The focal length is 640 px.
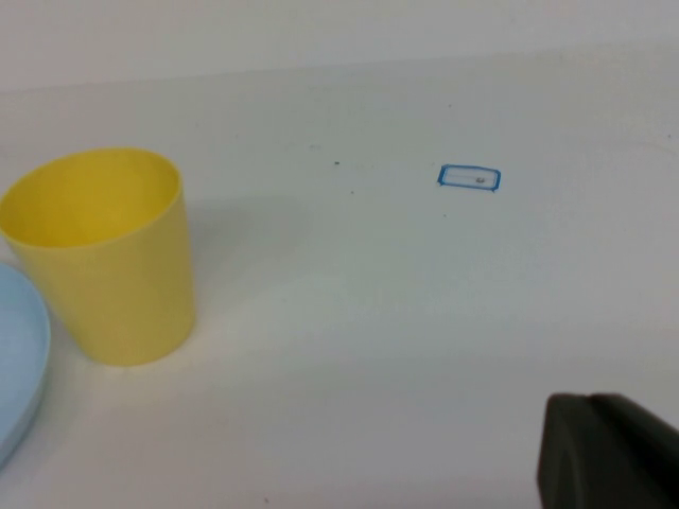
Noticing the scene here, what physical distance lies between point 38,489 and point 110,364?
0.069 meters

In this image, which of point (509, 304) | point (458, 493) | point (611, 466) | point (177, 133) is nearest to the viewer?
point (611, 466)

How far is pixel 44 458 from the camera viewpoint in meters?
0.289

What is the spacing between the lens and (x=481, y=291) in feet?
1.148

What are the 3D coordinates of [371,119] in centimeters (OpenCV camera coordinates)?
(3.1, -10.9, 49.1)

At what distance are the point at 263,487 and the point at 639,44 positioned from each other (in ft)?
1.645

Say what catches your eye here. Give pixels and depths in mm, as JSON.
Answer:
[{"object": "cup", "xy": [105, 256], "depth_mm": 268}, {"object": "plate", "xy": [17, 360], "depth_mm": 330}]

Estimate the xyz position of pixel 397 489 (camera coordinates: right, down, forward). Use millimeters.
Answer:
(28, 95, 268)

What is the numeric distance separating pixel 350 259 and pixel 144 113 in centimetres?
24.2

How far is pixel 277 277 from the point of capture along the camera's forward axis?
0.367m

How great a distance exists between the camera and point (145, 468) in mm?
283

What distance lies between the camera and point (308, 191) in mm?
427

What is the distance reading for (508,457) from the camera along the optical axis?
0.276 metres

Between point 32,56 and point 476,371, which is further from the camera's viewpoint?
point 32,56

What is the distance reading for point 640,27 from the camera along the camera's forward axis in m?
0.563

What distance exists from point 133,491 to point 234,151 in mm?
264

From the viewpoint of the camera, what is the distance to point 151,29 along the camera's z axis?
0.533 m

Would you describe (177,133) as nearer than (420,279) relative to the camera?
No
